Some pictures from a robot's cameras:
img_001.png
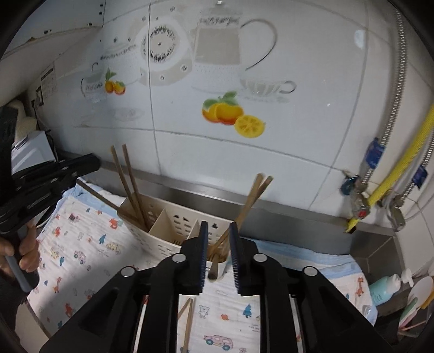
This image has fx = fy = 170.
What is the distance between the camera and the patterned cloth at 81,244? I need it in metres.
0.314 meters from the camera.

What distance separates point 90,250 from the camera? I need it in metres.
0.309 meters from the camera.

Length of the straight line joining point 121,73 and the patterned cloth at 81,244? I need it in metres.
They're about 0.419 meters apart.

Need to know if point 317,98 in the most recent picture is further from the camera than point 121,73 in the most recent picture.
no

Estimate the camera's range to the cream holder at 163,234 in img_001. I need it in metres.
It's 0.283 meters away.

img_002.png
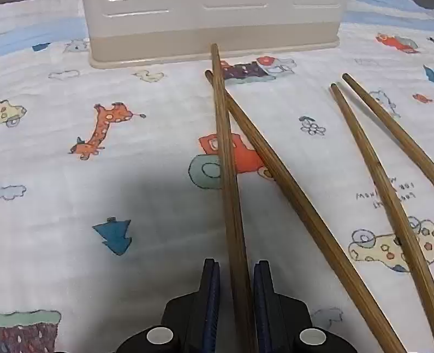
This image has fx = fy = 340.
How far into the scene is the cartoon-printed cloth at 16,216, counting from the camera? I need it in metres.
Roughly 0.136 meters from the viewpoint.

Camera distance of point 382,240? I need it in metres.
I'd say 0.138 meters.

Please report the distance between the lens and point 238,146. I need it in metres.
It's about 0.169 meters away.

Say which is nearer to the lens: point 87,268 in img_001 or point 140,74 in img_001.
Point 140,74 in img_001, I think.

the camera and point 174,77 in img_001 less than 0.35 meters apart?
yes

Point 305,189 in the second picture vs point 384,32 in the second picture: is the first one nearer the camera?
yes

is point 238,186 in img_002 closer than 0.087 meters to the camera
no

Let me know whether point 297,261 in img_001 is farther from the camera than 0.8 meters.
no

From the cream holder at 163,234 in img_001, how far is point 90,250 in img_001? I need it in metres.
~0.236 meters

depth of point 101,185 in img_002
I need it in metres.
It's 0.150 meters away.

